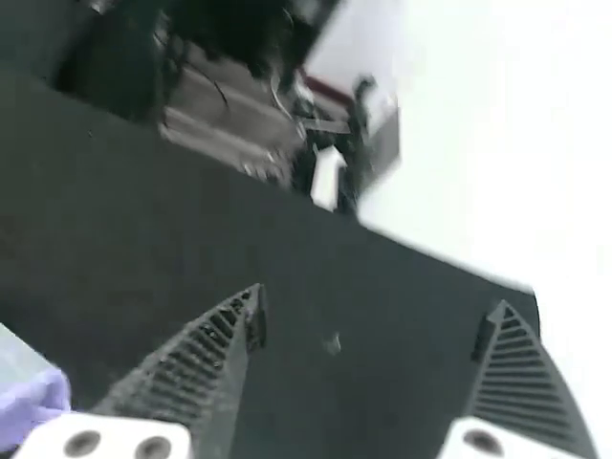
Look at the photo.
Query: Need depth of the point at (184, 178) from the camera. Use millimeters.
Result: Roughly 482 mm
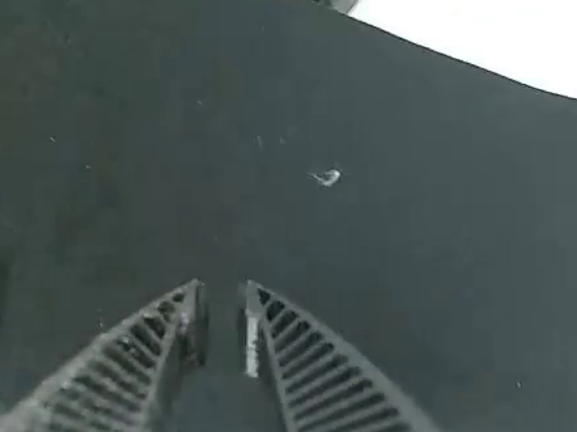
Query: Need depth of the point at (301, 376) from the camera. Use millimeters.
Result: Roughly 100 mm
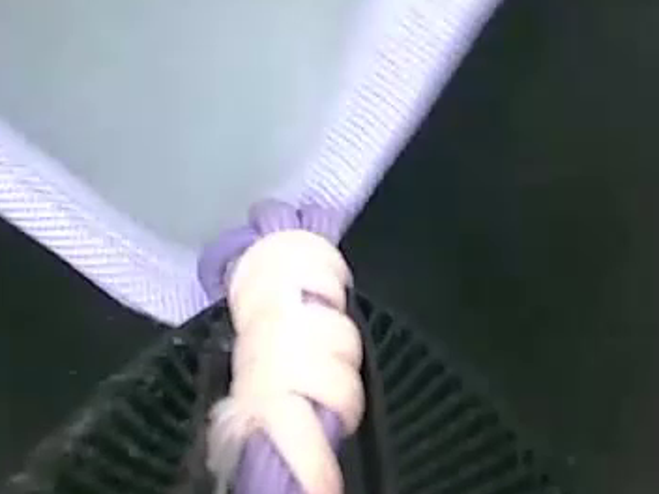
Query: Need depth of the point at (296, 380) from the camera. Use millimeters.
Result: Roughly 107 mm
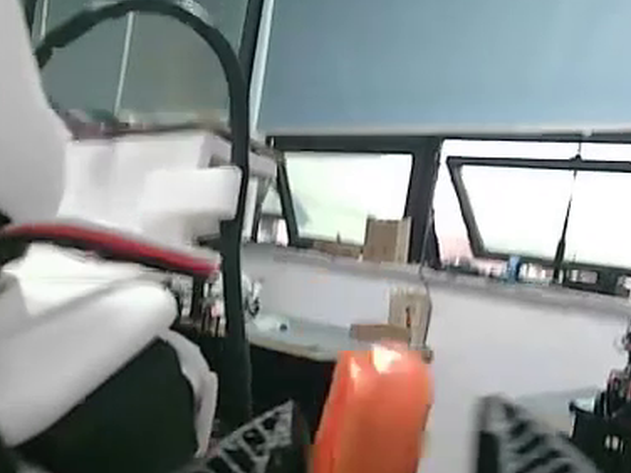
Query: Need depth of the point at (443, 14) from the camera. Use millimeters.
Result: Roughly 2668 mm
